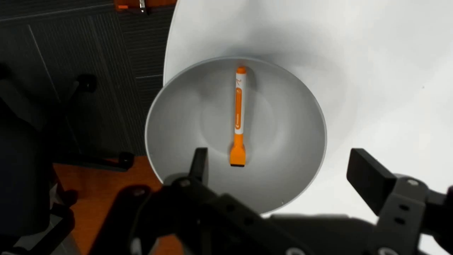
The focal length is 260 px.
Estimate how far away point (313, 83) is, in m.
0.28
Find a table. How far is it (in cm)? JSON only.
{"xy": [382, 78], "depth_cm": 27.6}
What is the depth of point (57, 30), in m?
1.00
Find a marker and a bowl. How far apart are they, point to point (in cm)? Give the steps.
Marker: at (239, 113), depth ≈ 28.4 cm
Bowl: at (290, 124), depth ≈ 29.3 cm
Gap across the image ≈ 5.9 cm
Depth gap = 29.3 − 28.4 = 0.9 cm
Total distance = √(gap across the image² + depth gap²) = √(5.9² + 0.9²) = 6.0 cm
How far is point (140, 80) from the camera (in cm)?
105.2
